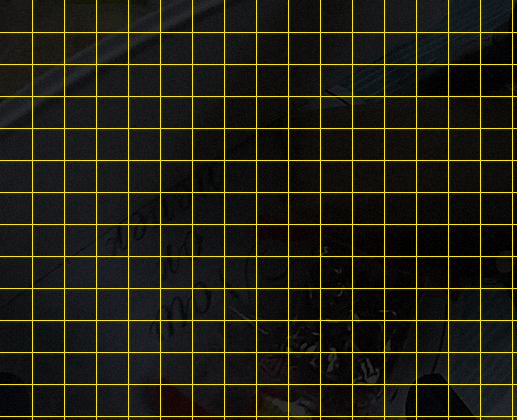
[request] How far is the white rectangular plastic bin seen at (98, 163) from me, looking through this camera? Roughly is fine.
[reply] Around 12 cm
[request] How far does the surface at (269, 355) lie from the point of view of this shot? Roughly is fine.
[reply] Around 15 cm
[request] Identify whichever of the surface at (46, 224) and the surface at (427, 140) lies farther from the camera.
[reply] The surface at (427, 140)
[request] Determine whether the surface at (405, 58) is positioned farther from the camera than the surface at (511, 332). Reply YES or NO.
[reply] YES
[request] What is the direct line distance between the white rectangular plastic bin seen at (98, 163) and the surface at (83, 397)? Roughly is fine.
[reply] Around 8 cm
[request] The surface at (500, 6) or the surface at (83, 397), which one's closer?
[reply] The surface at (83, 397)
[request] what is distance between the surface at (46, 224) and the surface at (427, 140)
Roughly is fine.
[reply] Around 13 cm
